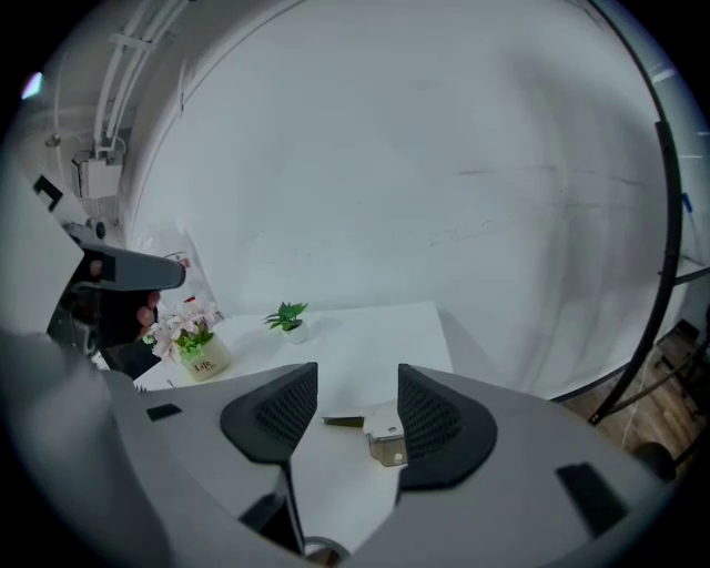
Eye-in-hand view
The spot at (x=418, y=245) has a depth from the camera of 43.0 cm.
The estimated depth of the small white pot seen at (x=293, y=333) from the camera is 36.1 cm.
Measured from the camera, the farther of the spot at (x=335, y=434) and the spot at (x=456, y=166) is the spot at (x=456, y=166).
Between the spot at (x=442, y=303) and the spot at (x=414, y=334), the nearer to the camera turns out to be the spot at (x=414, y=334).
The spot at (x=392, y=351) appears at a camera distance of 29.7 cm.
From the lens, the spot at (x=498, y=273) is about 38.6 cm away.
